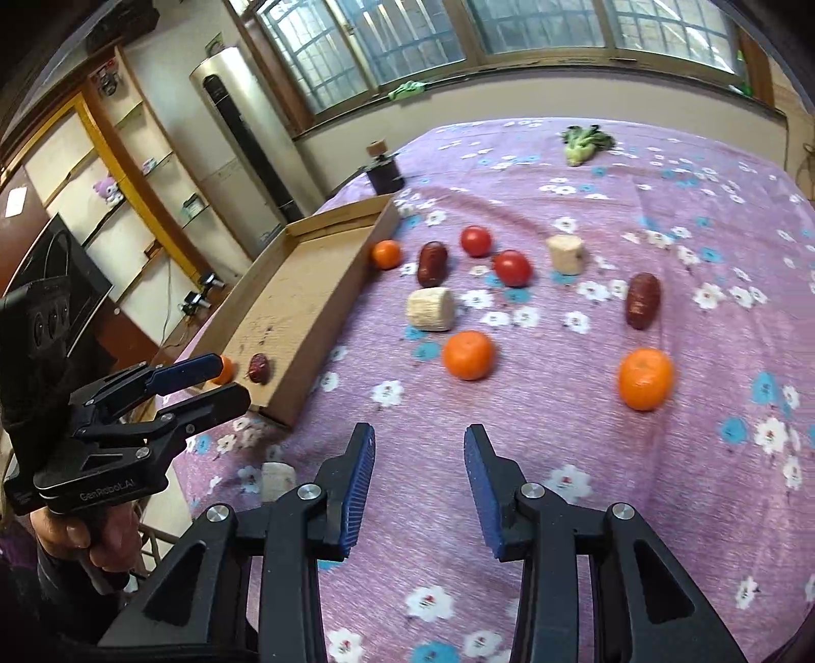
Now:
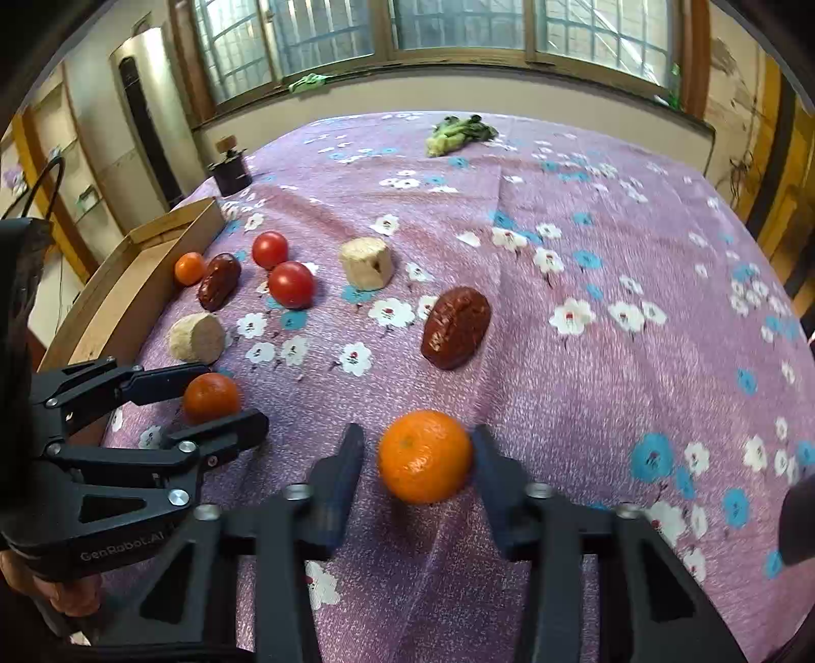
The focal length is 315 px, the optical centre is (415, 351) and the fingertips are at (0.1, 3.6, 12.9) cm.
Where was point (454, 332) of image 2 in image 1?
[646, 302]
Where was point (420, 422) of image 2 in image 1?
[646, 352]
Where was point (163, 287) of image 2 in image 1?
[362, 269]
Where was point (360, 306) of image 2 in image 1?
[568, 286]
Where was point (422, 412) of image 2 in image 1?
[642, 349]
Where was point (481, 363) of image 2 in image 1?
[660, 326]
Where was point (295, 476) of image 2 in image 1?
[549, 403]
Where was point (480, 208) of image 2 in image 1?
[632, 213]
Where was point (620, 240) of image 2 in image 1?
[730, 239]
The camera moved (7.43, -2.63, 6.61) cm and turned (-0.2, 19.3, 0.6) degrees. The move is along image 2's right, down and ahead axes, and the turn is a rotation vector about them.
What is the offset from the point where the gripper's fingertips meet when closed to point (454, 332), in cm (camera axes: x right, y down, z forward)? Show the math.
Same point in image 1: (646, 302)
Lens distortion: too large to triangulate
Estimated depth ≈ 14.7 cm
Right of the camera = (x − centre x) × depth / focal length = (454 − 415) × 14.7 / 315 = 1.8 cm
Down from the camera = (y − centre y) × depth / focal length = (332 − 351) × 14.7 / 315 = -0.9 cm
Offset = (right, down, depth) − fingertips = (1.8, -0.9, 14.7) − (0.1, 3.6, 12.9) = (1.7, -4.5, 1.8) cm
Between the fingers? no
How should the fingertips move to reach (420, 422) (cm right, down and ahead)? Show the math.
Same point in image 1: (646, 352)
Lens distortion: too large to triangulate
Estimated depth ≈ 11.2 cm
Right of the camera = (x − centre x) × depth / focal length = (420 − 415) × 11.2 / 315 = 0.2 cm
Down from the camera = (y − centre y) × depth / focal length = (422 − 351) × 11.2 / 315 = 2.5 cm
Offset = (right, down, depth) − fingertips = (0.2, 2.5, 11.2) − (0.1, 3.6, 12.9) = (0.1, -1.1, -1.7) cm
Between the fingers? maybe
